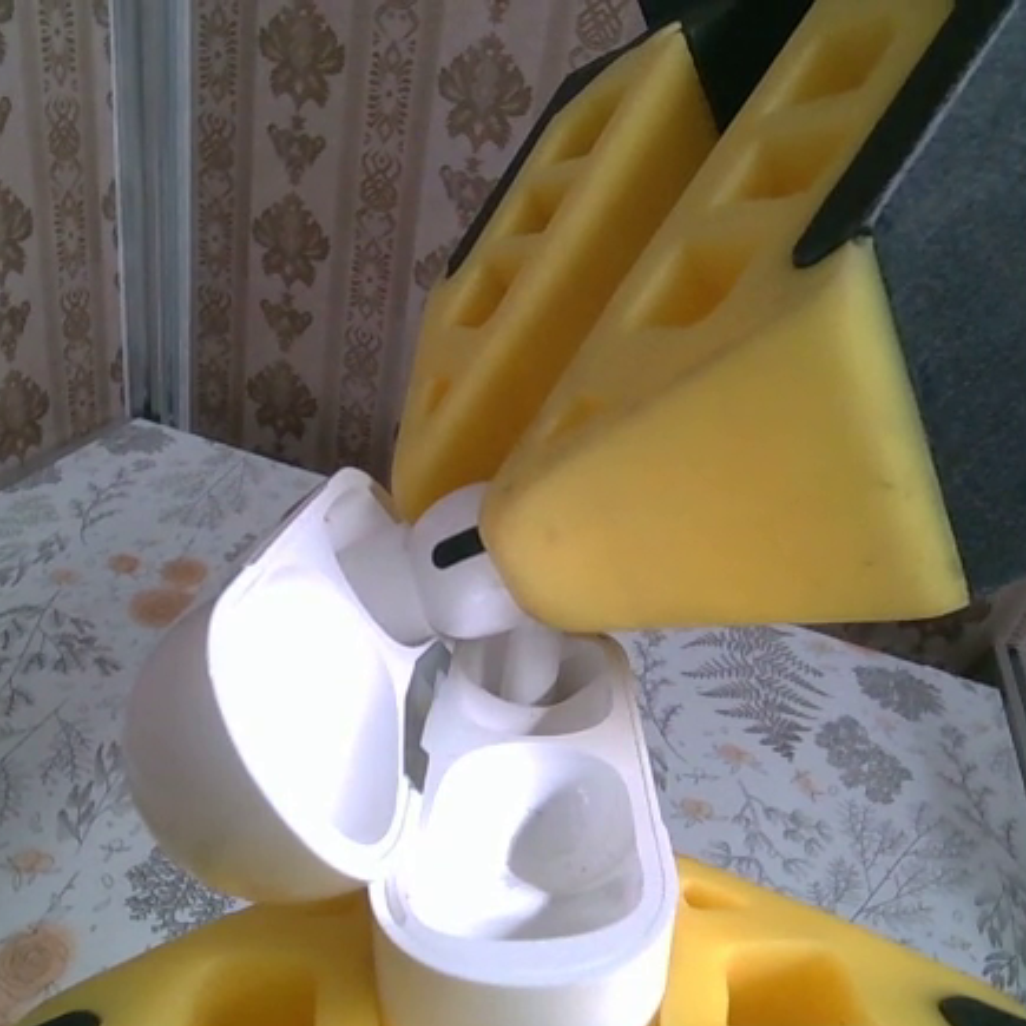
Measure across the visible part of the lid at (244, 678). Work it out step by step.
True span ≈ 2.3 cm
Opposite edges: (143, 667), (404, 697)
Span in the image = √((404 − 143)² + (697 − 667)²) = 263 px
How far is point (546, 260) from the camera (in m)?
0.101
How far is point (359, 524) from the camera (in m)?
0.095
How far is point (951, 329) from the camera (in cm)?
6.6
